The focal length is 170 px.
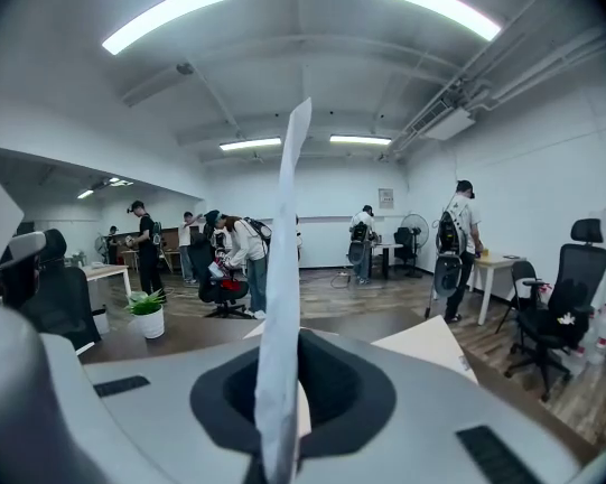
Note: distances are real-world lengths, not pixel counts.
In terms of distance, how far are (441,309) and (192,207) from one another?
6.241m

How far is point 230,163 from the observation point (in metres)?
4.401

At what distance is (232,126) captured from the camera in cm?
305.9

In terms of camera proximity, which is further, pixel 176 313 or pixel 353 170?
pixel 353 170

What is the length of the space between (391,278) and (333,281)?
1.339 m

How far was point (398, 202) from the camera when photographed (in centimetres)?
439.9

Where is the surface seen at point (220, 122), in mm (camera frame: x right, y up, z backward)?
(-1713, 2517, -2928)

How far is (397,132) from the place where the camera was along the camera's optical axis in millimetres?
3073

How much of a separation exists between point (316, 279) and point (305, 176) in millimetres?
2707

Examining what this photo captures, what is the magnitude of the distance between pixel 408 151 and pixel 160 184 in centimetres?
601.7

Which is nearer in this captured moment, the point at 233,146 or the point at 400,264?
the point at 233,146

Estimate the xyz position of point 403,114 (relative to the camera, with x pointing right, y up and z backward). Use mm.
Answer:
(2062, 2609, -2728)

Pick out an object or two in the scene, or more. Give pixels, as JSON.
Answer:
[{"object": "paper", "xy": [281, 328]}]

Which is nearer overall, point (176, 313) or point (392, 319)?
point (392, 319)

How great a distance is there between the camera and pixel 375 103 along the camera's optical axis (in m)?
2.561

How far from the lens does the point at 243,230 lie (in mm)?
1886

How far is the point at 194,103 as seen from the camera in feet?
7.399

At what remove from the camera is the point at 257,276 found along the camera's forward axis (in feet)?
6.657
